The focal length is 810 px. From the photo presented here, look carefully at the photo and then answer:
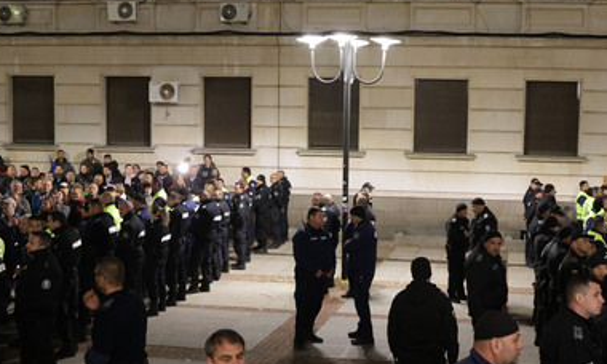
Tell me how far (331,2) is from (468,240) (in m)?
10.3

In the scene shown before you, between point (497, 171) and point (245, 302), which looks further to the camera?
point (497, 171)

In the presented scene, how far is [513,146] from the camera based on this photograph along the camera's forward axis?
2142cm

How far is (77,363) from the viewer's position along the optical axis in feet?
34.3

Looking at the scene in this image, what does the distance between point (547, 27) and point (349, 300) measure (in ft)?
35.1

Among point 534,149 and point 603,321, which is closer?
point 603,321

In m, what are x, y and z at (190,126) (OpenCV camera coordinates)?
(-3.15, -1.55, 23.51)

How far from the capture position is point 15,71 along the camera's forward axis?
2492 cm

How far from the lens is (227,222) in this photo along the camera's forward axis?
16.5 m

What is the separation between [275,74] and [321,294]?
12.5m

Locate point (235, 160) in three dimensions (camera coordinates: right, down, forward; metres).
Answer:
(-1.87, -0.59, 23.14)

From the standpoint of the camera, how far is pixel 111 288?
6.46 metres

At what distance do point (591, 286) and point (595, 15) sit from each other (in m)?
17.0

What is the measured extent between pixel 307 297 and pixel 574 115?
1290 cm

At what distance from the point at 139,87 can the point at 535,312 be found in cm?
1540

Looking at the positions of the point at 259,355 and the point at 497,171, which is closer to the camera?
the point at 259,355

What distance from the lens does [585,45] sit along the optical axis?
20755mm

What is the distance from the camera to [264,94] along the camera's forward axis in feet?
75.1

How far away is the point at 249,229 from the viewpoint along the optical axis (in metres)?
18.9

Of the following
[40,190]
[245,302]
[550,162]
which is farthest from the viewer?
[550,162]

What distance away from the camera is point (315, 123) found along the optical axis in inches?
897

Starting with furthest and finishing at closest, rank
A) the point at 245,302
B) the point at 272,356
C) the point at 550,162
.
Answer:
the point at 550,162 → the point at 245,302 → the point at 272,356

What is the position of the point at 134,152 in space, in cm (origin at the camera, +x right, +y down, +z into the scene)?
(-478, -83, 2393)
